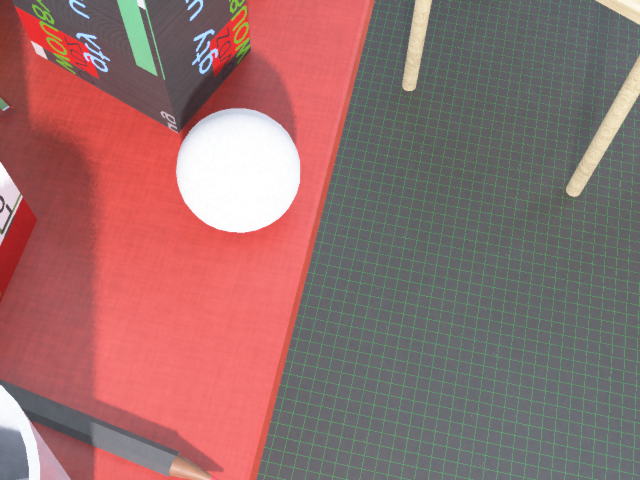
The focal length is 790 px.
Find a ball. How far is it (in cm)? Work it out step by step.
Location: (238, 170)
Edges: (176, 170), (299, 170)
Apparent size = 299 − 176 = 123 px
Physical size ≈ 5.4 cm
Distance from the camera = focal length × physical size / apparent size = 790 × 5.4 / 123 = 34.7 cm
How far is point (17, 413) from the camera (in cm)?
22.8
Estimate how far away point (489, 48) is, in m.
1.622
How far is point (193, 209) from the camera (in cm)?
35.3
